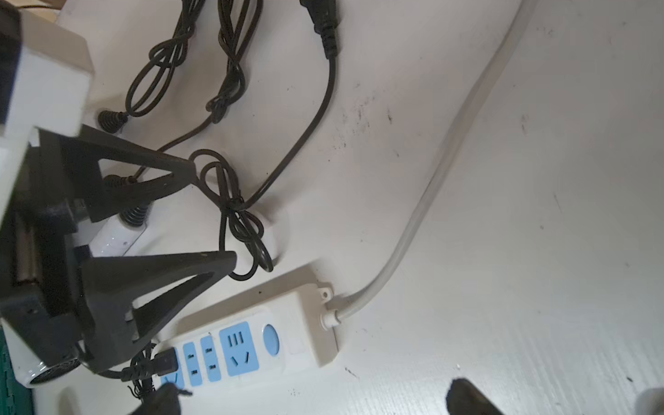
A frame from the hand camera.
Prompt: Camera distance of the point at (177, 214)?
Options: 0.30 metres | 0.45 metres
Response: 0.30 metres

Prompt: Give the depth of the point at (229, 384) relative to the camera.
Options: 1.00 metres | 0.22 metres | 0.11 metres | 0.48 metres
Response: 0.22 metres

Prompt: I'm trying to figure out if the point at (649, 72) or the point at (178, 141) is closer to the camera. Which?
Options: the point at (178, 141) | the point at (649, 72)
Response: the point at (649, 72)

